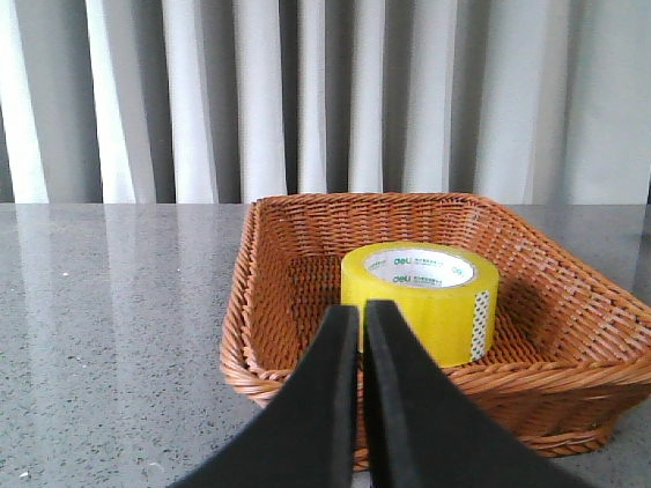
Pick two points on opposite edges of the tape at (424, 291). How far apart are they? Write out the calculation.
Real span ≈ 10.0 cm
Edges: (341, 296), (494, 310)
Span in pixels = sqrt((494 - 341)^2 + (310 - 296)^2) = 154 px
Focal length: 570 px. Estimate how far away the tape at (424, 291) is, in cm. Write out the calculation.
Distance = focal length * real span / span in pixels = 570 * 10.0 / 154 = 37.0 cm
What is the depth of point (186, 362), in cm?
36.9
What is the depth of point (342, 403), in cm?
7.5
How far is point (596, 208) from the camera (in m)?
0.766
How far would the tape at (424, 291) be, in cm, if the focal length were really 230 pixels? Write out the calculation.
Distance = focal length * real span / span in pixels = 230 * 10.0 / 154 = 14.9 cm
